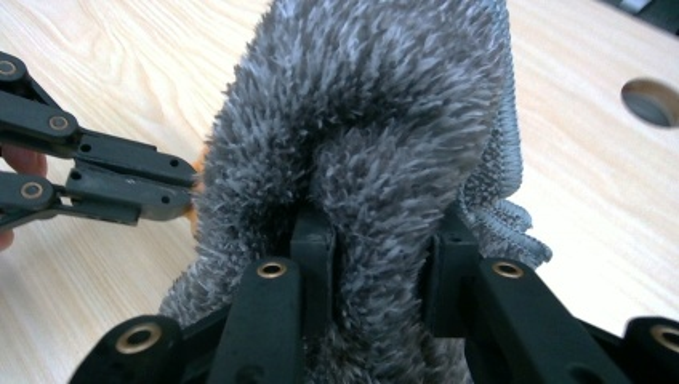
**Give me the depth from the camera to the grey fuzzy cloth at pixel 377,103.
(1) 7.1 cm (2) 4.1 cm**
1

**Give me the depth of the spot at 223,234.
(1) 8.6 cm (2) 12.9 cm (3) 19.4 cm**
1

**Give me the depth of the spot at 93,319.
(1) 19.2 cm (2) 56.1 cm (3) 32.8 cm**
1

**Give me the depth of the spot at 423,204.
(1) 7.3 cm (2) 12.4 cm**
1

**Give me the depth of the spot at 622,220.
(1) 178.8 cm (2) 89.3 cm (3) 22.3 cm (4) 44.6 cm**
3

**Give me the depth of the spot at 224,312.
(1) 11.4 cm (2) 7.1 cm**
2

